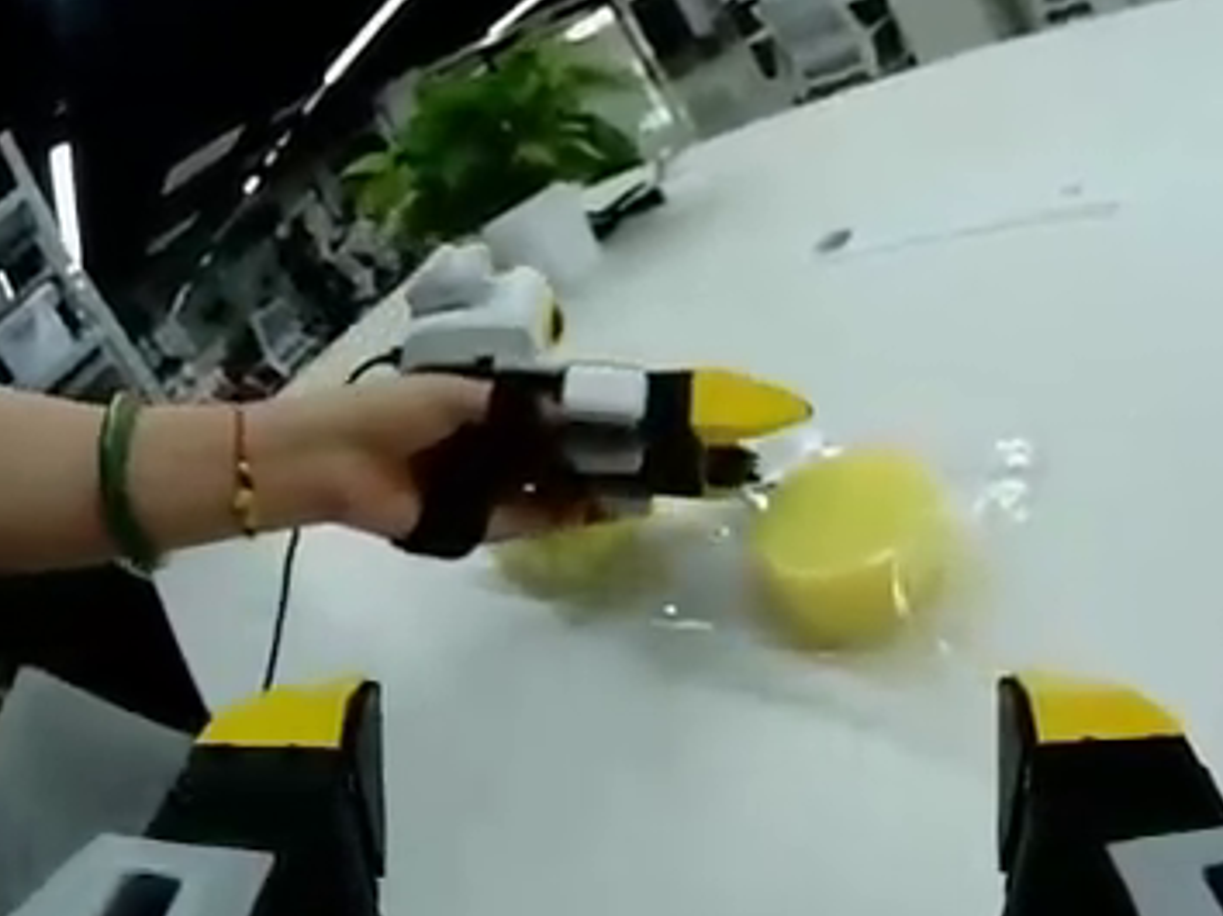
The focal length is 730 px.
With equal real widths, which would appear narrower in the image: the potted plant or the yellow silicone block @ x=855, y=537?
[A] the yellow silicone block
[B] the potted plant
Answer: [B] the potted plant
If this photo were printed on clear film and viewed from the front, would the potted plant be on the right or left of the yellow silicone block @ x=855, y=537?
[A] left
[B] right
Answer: [A] left
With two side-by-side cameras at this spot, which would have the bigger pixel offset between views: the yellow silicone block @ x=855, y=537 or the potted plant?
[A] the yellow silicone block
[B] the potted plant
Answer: [A] the yellow silicone block
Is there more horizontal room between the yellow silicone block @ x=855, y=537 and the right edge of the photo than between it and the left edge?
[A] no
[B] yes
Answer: [A] no
